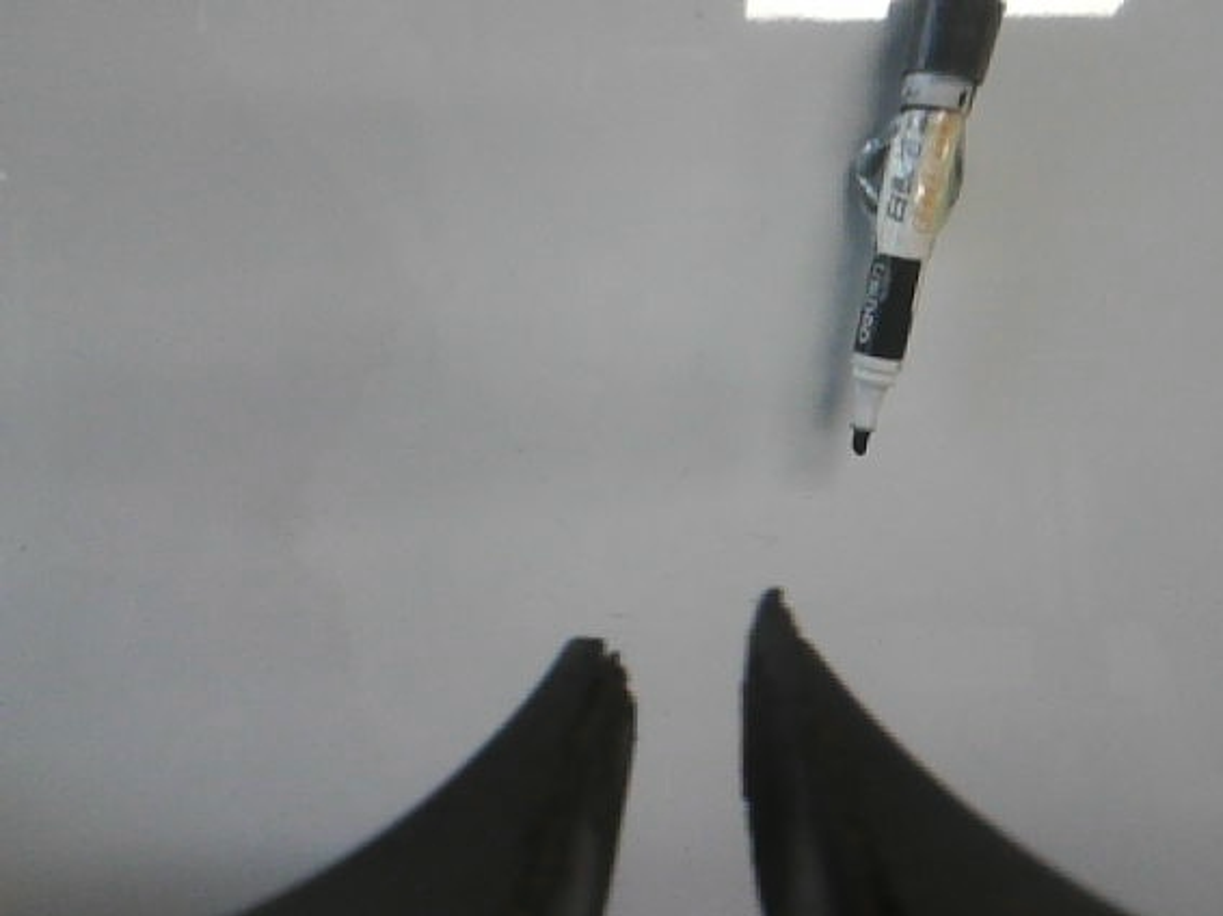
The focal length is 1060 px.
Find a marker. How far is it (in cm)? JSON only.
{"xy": [904, 217], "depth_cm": 28.5}
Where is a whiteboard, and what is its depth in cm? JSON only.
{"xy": [424, 322], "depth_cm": 31.5}
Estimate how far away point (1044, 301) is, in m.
0.32
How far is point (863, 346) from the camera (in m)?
0.30
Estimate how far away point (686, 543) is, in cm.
34.1
